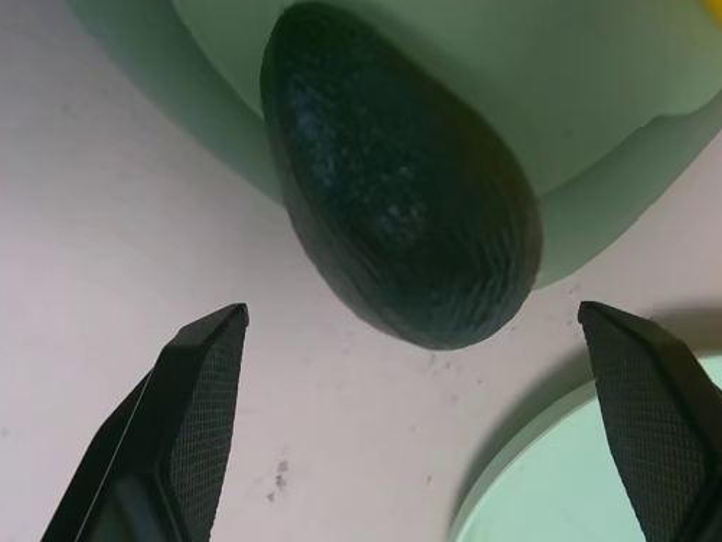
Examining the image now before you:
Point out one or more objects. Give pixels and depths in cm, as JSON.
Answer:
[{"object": "avocado", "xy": [398, 231], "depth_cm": 13.6}]

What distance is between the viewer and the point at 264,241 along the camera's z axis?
0.19 meters

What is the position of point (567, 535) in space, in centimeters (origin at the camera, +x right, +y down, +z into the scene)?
(9.3, 11.9, 24.9)

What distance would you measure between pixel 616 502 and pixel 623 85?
7.02 inches

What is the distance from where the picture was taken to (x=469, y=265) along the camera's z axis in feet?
0.46

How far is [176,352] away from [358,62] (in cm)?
8.6

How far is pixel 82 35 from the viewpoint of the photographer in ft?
0.52

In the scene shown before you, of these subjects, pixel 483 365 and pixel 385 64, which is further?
pixel 483 365

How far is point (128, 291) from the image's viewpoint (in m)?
0.19

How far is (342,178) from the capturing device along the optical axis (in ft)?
0.45

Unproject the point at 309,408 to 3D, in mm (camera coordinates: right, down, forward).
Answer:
(-19, 52, 212)

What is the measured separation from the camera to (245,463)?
0.707 ft

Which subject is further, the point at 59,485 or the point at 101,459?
the point at 59,485

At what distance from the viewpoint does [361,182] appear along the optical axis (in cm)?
13.7

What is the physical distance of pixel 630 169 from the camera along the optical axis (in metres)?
0.20

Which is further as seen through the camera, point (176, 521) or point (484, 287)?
point (484, 287)

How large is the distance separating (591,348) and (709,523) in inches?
1.84

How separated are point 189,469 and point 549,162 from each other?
153mm
